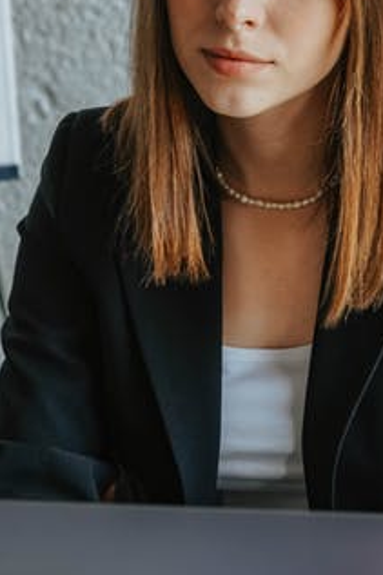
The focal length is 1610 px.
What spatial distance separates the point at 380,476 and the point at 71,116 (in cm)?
47

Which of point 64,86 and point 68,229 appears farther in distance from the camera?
point 64,86

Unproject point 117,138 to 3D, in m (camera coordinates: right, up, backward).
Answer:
(-0.07, 0.14, -1.51)

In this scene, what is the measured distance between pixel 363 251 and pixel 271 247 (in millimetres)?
117

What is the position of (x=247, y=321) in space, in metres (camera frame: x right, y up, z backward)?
(0.05, -0.03, -1.42)

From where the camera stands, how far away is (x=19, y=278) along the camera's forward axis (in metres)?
1.51

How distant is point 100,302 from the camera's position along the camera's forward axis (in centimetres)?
144

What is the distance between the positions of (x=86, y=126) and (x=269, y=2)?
0.32 metres

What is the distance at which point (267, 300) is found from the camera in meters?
1.43

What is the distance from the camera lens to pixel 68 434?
1.44 m

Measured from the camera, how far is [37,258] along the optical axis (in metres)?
1.50

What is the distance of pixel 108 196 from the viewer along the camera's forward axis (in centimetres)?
149

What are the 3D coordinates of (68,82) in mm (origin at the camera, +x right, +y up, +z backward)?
(-172, 286, -2241)

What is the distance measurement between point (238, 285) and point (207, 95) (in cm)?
19

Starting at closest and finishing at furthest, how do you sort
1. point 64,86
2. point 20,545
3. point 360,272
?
point 20,545, point 360,272, point 64,86

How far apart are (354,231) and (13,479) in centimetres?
35

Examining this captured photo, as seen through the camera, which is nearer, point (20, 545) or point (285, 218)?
point (20, 545)

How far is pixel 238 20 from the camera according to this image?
49.9 inches

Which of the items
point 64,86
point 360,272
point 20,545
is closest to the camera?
point 20,545

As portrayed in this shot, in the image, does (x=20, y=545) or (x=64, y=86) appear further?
(x=64, y=86)

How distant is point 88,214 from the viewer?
1.48m

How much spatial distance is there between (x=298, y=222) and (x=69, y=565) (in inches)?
28.9

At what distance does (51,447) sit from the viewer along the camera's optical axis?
55.2 inches
